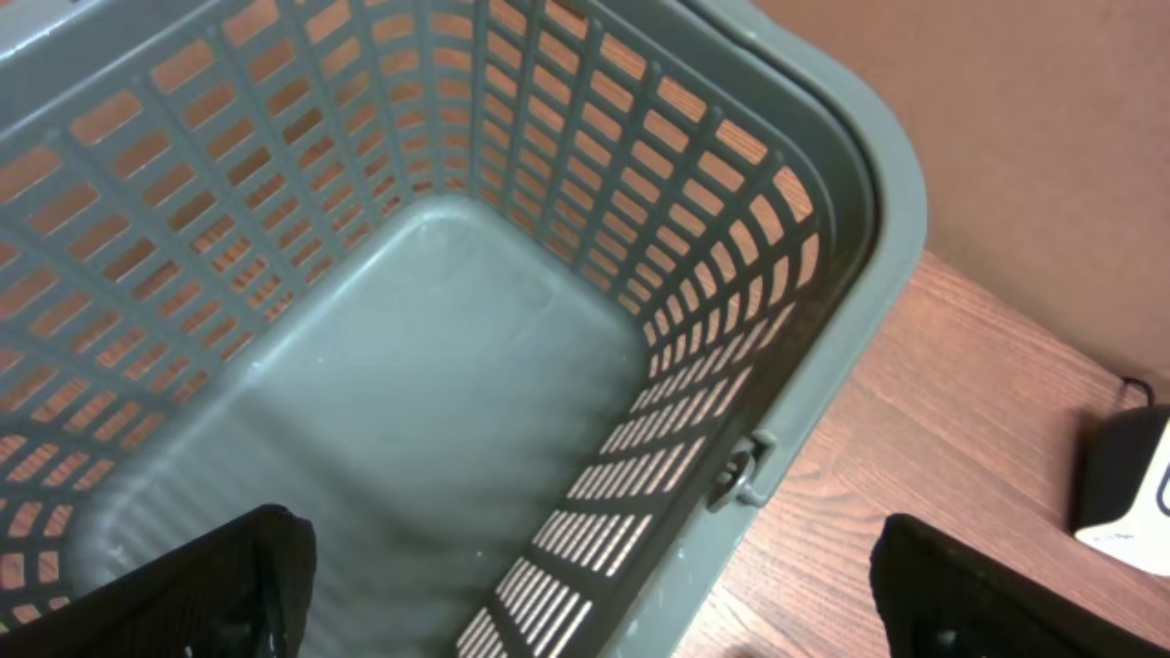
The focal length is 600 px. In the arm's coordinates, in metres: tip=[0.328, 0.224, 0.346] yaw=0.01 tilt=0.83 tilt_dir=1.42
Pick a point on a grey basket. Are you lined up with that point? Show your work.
Grey basket: at (302, 339)
Where the gripper would land, going straight down: (497, 550)
Offset right in the image ≈ -0.148 m
Offset up in the image ≈ 0.139 m
Image right, in the arm's axes = (cos(yaw), sin(yaw)) = (cos(0.01), sin(0.01)) = (1.000, 0.010)
Image up, in the arm's axes = (-sin(yaw), cos(yaw)) = (-0.010, 1.000)
Move = offset right * image right + offset up * image up = -0.148 * (1.000, 0.010) + 0.139 * (-0.010, 1.000) = (-0.149, 0.138) m
Target = tip + move = (0.328, 0.224) + (-0.149, 0.138) = (0.179, 0.362) m
Distance to move = sqrt((-0.149)^2 + 0.138^2) = 0.203 m
Lined up (within 0.02 m)? 0.203 >= 0.02, so no
